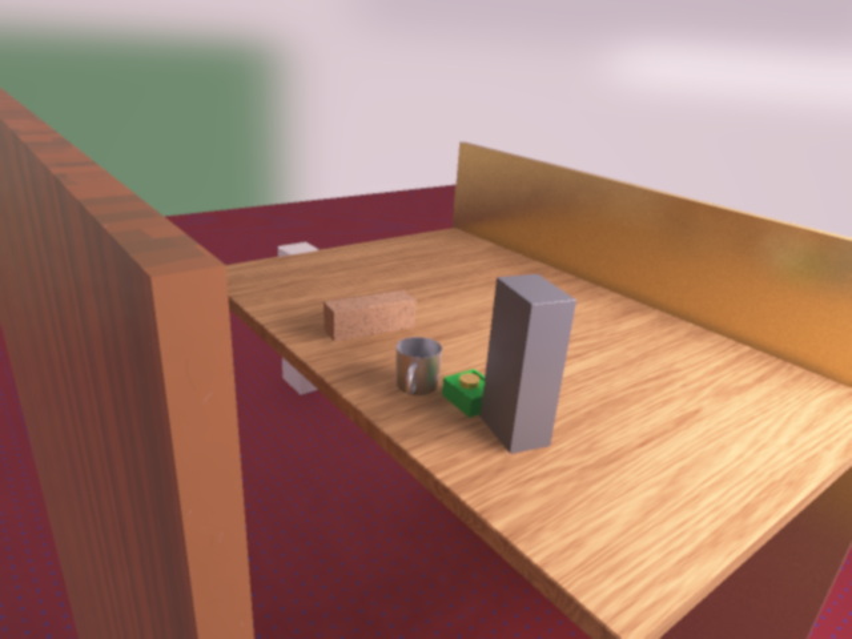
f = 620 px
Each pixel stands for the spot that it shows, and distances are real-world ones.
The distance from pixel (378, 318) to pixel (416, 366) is 23 centimeters.
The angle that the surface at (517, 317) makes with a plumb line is 0°.
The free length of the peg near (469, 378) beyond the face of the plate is 1 centimeter.
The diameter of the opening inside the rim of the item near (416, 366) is 7 centimeters.
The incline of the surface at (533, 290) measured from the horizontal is 0°.
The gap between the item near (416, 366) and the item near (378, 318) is 15 centimeters.
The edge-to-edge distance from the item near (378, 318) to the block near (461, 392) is 22 centimeters.
